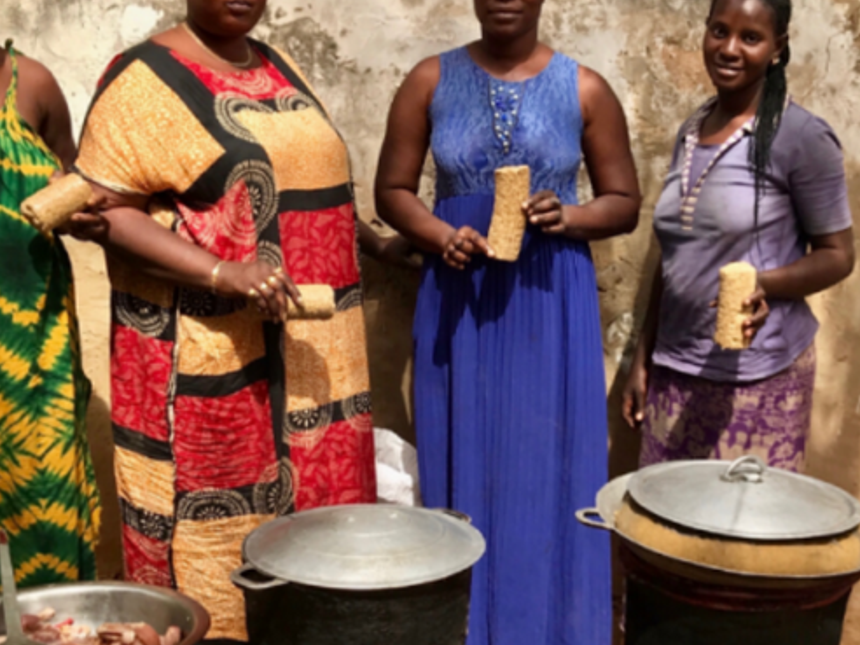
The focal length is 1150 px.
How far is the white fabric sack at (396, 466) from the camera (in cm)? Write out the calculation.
Edges: (393, 431), (397, 503)
Actual span ~ 24.5 cm
Apparent span = sqrt((397 - 393)**2 + (503 - 431)**2) = 72 px
Depth = focal length * actual span / apparent span = 1150 * 24.5 / 72 = 391.3 cm
